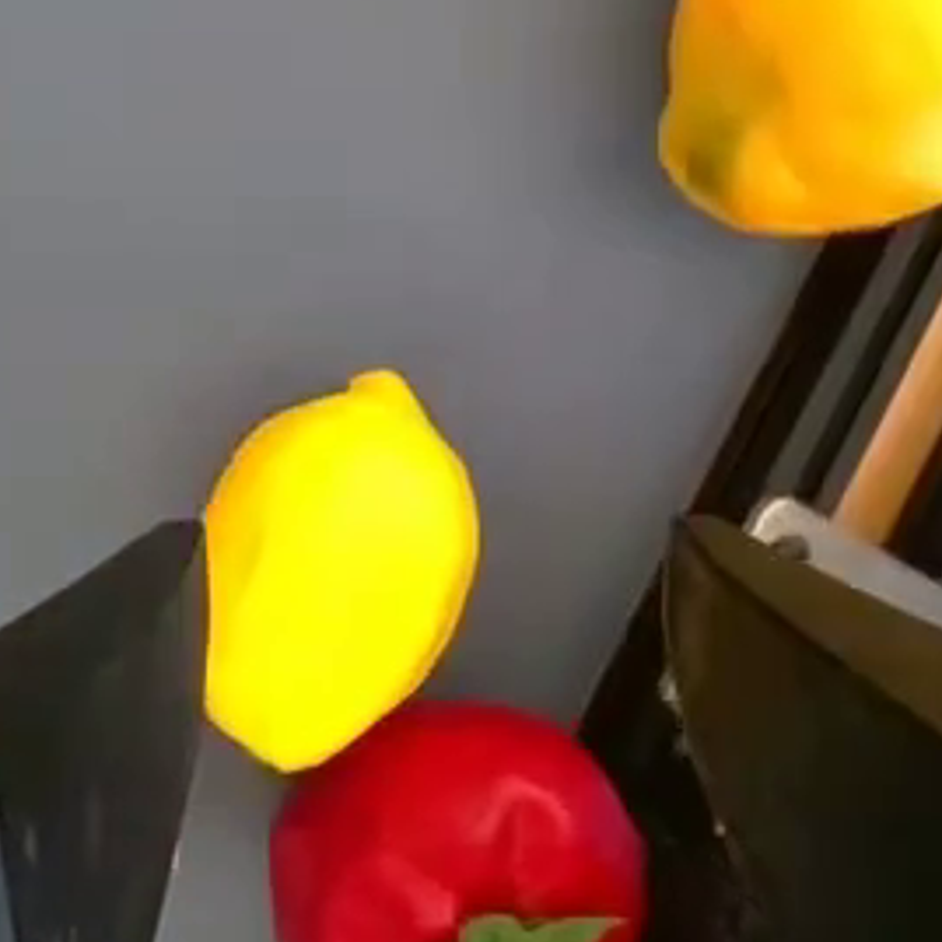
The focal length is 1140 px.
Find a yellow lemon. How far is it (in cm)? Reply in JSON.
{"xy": [341, 513], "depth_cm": 19.2}
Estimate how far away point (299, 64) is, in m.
0.219
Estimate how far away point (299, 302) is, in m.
0.225
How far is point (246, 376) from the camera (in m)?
0.225
